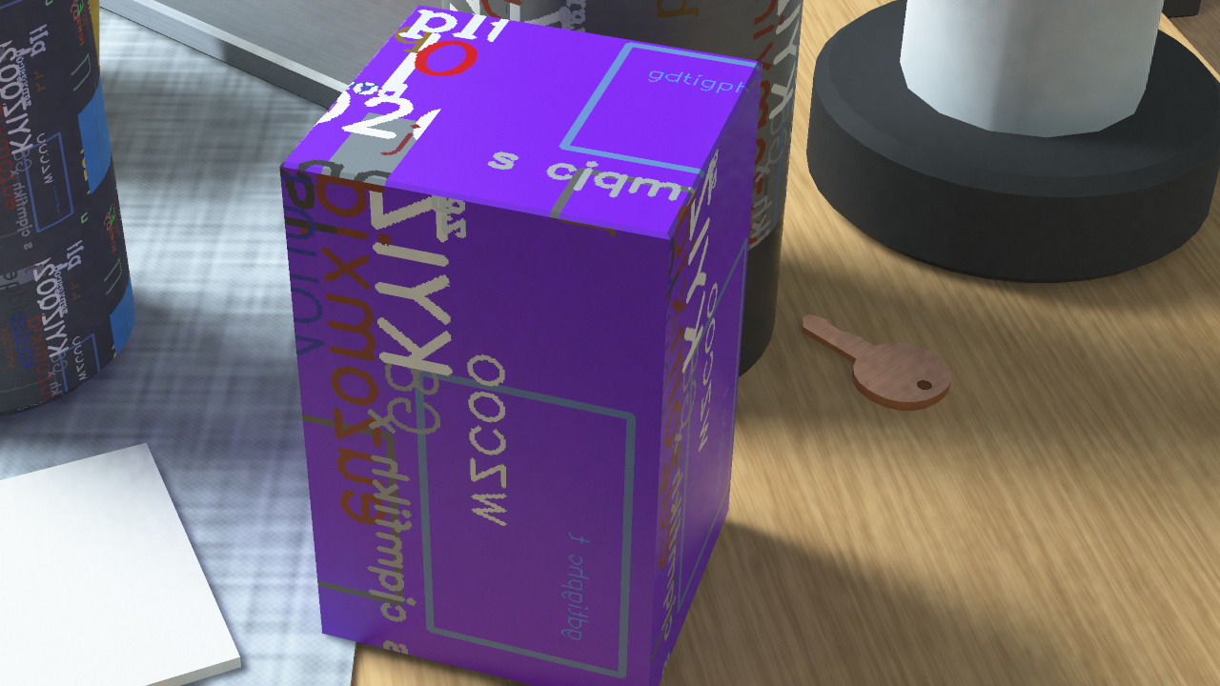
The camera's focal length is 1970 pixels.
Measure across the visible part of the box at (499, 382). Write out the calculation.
Real size ≈ 13.8 cm
Opposite edges: (478, 671), (527, 23)
Size in pixels = √((527 − 478)² + (671 − 23)²) = 650 px
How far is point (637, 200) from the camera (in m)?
0.354
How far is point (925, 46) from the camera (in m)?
0.558
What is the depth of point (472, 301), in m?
0.367
